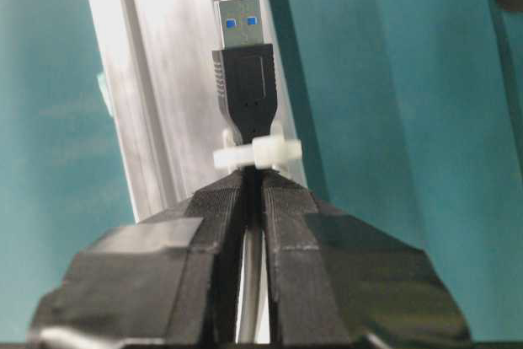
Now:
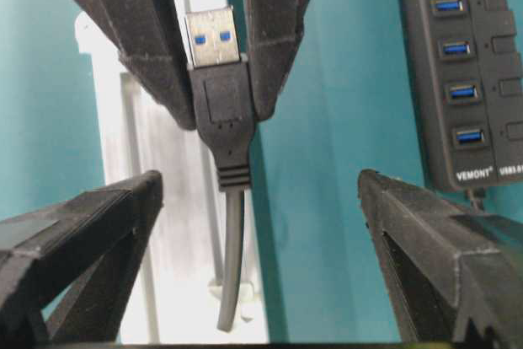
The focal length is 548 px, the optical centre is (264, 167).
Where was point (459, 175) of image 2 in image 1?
out of view
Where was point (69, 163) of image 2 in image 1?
[53, 8]
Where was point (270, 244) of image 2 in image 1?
[302, 89]
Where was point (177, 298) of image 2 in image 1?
[191, 147]
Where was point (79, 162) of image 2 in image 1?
[65, 6]
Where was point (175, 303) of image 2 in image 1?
[189, 154]
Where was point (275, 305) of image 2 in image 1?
[313, 161]
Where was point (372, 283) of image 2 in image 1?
[430, 127]
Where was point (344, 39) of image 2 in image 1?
out of view
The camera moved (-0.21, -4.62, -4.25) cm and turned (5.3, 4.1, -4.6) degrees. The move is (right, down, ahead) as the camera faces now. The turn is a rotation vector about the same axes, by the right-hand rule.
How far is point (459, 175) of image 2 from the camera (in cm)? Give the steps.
Match in image 1: out of view, so can't triangulate
Depth ~ 25.1 cm
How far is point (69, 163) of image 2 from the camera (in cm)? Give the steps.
Match in image 1: (53, 8)
Lens distortion: small
Without the rotation = (53, 8) rotated by (-5.3, -4.1, 4.6) degrees = (24, 40)
Parallax in y = 40 - 163 = -123 px
Pixels from centre = 40 - 167 = -127 px
Depth = (focal length * move down - pixels from centre * move ahead) / parallax = (548 * (-4.62) - (-127) * (-4.25)) / (-123) = (-2531.76 - 539.75) / (-123) = -3071.51 / (-123) = 25.0 cm
